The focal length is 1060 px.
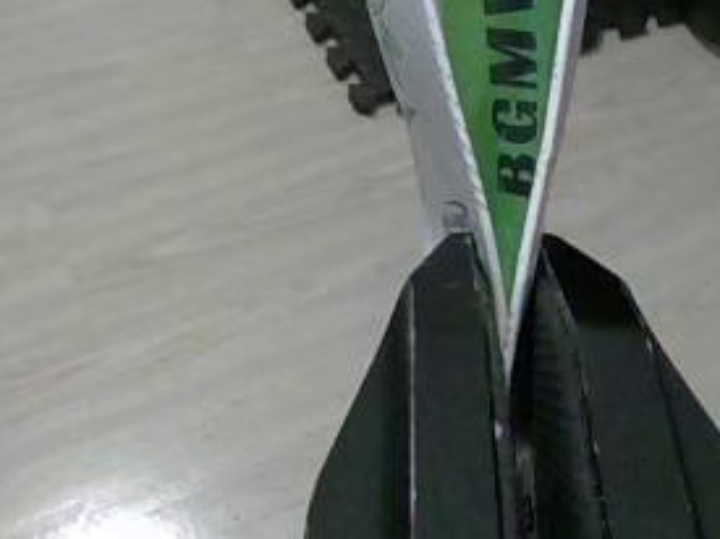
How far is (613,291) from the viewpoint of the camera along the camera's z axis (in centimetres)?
9.1

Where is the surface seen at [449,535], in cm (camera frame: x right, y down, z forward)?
(0.6, 1.7, 7.2)

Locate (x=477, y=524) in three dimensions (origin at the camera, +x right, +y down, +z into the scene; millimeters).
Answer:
(8, 17, 72)

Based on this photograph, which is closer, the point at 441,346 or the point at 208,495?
the point at 441,346

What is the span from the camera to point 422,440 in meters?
0.078

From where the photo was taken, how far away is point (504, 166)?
10.1 centimetres

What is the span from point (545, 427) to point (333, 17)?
3.292 feet

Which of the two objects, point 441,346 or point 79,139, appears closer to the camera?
point 441,346

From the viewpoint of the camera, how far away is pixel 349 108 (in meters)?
1.047

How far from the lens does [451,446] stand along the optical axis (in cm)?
7.7

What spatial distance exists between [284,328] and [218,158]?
19.0 cm

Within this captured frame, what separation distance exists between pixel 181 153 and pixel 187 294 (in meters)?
0.153

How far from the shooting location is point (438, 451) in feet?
0.253

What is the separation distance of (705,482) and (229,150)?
0.961 m

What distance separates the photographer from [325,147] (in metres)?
1.023

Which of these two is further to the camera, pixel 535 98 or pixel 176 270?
pixel 176 270

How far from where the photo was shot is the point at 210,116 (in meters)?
1.038

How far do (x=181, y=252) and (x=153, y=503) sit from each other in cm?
22.0

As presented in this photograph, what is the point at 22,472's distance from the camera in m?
0.866

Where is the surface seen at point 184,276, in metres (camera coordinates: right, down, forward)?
(-0.153, 0.004, 0.946)

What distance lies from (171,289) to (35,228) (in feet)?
0.465
